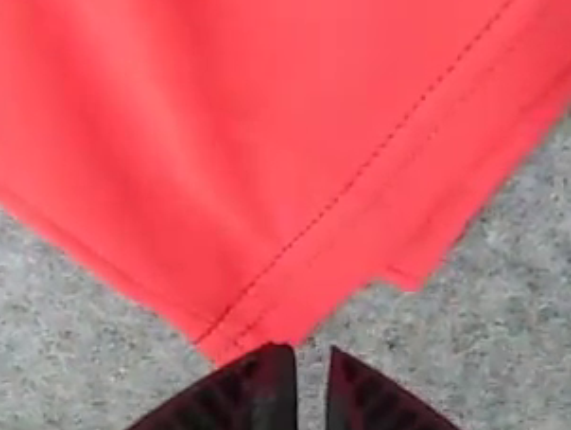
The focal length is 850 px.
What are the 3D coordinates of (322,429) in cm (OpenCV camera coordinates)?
(1.0, 5.6, 22.4)

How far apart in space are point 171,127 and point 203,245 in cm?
3.0

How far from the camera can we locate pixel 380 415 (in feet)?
0.378

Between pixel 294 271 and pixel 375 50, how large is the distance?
0.185 ft

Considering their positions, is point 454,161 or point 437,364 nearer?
point 454,161

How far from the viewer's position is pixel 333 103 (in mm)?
179

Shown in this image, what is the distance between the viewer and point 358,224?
0.191m

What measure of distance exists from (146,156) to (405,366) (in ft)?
0.266

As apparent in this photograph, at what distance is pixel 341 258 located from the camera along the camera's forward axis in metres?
0.196

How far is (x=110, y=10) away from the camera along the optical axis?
0.581 ft

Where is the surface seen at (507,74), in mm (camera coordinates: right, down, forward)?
(45, -28, 170)

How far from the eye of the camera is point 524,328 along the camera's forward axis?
0.200 metres

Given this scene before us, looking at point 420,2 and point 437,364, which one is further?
point 437,364

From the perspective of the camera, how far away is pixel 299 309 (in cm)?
20.5

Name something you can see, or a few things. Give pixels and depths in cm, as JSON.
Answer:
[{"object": "red shirt", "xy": [205, 23], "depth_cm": 17.5}]

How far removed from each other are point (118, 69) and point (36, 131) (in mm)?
26

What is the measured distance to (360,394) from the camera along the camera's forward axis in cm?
12.2

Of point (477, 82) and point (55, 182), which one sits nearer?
point (477, 82)
